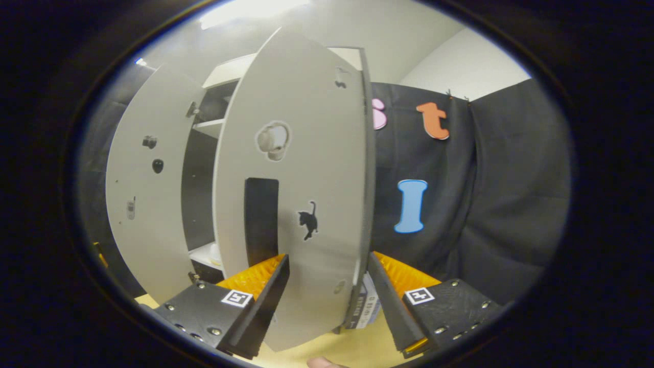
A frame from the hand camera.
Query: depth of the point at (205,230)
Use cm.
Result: The range from the camera to the point at (205,230) is 47.4 centimetres.
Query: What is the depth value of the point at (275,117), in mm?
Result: In this image, the depth of the point at (275,117) is roughly 192 millimetres.
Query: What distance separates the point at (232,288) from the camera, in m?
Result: From where the picture was taken, the point at (232,288) is about 0.071 metres away.
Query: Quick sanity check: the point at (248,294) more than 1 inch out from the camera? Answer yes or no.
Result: Yes.
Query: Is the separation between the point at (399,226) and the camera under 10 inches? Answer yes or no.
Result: No.
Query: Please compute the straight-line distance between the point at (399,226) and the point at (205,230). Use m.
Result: The distance separating the point at (399,226) and the point at (205,230) is roughly 0.933 metres.
